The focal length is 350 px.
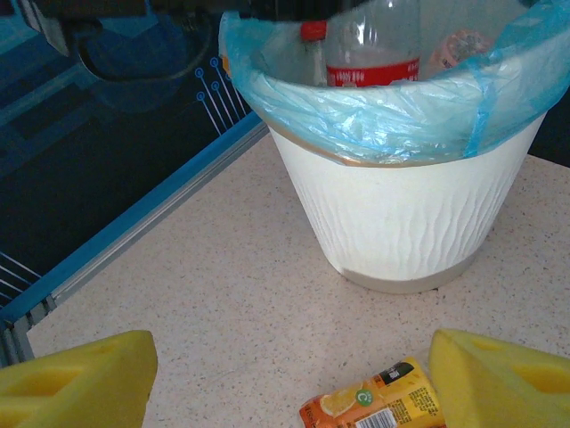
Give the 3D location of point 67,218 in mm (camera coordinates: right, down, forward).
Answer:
(-382, 1, 603)

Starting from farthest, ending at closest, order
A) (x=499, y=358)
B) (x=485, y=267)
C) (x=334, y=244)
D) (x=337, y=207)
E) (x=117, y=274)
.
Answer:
(x=117, y=274) → (x=485, y=267) → (x=334, y=244) → (x=337, y=207) → (x=499, y=358)

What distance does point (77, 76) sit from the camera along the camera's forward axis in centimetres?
51.5

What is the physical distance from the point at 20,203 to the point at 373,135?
57.9cm

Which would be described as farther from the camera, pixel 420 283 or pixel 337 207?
pixel 420 283

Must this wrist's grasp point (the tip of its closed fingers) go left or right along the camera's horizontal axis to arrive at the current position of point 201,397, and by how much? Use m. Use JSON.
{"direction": "left", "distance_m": 0.102}

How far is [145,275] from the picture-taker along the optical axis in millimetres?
546

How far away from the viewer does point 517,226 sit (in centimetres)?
44.2

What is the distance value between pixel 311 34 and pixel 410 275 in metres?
0.275

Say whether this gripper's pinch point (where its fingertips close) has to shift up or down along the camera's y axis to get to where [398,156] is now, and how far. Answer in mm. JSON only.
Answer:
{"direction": "up", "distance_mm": 73}

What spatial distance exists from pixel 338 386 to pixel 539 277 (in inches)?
10.34

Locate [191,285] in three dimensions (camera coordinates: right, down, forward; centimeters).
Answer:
(-14.0, 10.0, 51.2)

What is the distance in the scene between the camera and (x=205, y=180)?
656 millimetres

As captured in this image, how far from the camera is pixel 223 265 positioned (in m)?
0.521

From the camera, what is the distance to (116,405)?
73mm

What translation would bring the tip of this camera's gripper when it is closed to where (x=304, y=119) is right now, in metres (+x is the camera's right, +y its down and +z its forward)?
(0.010, -0.097, 0.129)

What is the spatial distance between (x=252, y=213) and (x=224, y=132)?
0.849ft

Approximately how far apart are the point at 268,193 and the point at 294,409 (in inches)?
12.89

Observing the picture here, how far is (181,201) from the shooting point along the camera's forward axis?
2.091 ft

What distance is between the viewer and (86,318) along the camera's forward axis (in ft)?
1.719

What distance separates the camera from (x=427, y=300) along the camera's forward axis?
41.6 cm

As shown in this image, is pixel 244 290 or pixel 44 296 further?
pixel 44 296

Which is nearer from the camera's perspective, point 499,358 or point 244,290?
point 499,358

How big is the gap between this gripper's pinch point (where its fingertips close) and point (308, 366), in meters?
0.340

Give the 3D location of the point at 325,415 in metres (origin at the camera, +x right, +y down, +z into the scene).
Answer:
(0.036, 0.180, 0.316)

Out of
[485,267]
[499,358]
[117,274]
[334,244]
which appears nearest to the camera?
[499,358]

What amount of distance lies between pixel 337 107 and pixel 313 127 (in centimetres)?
2.3
